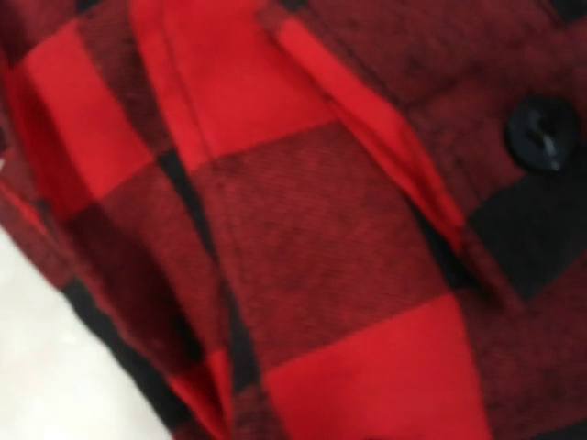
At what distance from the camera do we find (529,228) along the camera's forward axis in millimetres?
87

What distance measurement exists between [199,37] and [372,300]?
0.063 meters

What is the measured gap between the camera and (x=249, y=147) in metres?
0.090

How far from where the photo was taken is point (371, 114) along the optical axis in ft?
0.291

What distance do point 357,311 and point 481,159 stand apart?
0.038 metres

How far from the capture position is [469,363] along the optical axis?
88mm

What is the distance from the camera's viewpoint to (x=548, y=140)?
0.083 meters

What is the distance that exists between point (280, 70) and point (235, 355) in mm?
57

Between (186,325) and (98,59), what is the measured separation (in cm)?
6.1

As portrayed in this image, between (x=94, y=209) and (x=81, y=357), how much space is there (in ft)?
0.111

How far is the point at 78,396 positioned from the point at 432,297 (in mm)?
81

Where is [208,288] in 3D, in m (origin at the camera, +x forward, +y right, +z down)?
(0.093, -0.016, 0.014)

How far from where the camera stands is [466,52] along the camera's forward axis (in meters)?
0.089

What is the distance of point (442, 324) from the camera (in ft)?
0.287

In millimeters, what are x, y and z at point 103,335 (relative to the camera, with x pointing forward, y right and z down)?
(95, -40, 25)

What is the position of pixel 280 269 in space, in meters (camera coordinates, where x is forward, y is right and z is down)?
(0.089, -0.002, 0.009)

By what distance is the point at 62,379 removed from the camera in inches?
3.89

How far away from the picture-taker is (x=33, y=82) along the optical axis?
0.096m
